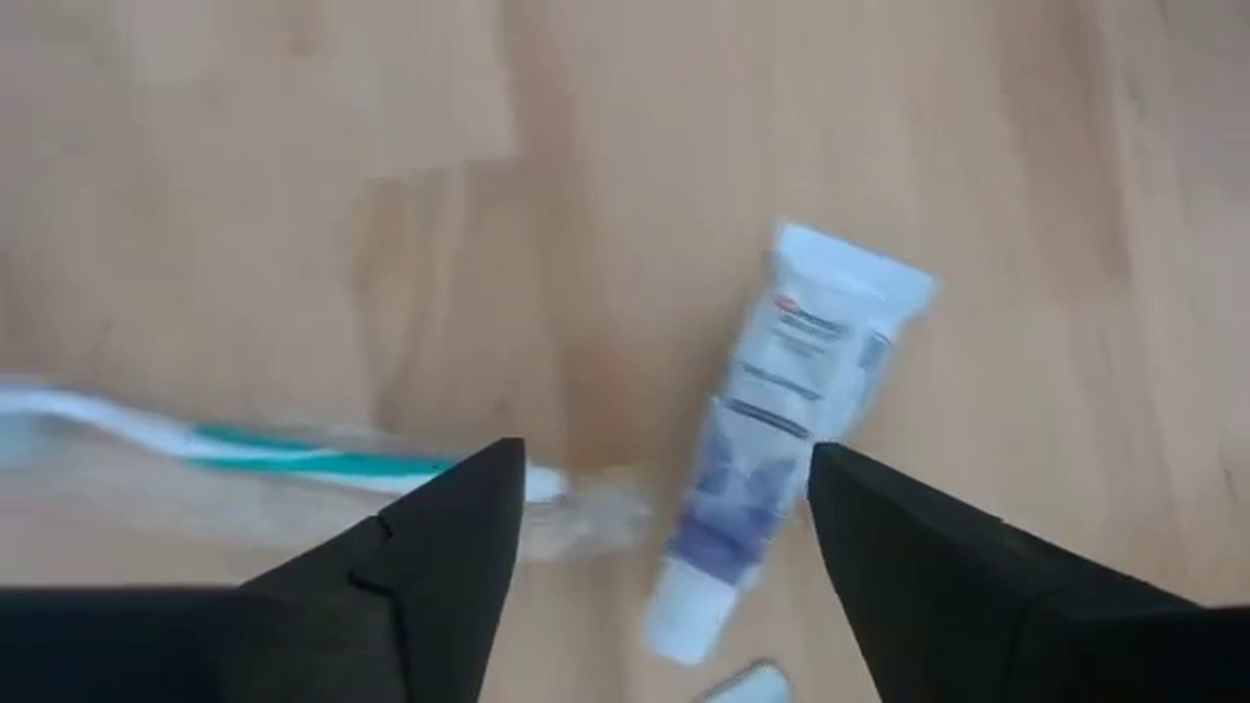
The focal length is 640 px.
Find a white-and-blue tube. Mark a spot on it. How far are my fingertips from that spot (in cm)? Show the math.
Where the fingertips would meet: at (682, 464), depth ≈ 10.9 cm
White-and-blue tube: at (784, 430), depth ≈ 13.3 cm
Ahead = object depth - fingertip depth = 13.3 - 10.9 = 2.4 cm
Right of the fingertips ≈ 2.4 cm
Down from the fingertips ≈ -0.3 cm
Straight-line distance = √(ahead² + right² + down²) = √(2.4² + 2.4² + (-0.3)²) = 3.4 cm
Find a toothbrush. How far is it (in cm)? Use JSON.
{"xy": [233, 454], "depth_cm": 14.4}
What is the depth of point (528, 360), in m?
0.15
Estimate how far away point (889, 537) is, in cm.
8.1
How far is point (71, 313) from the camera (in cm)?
15.5
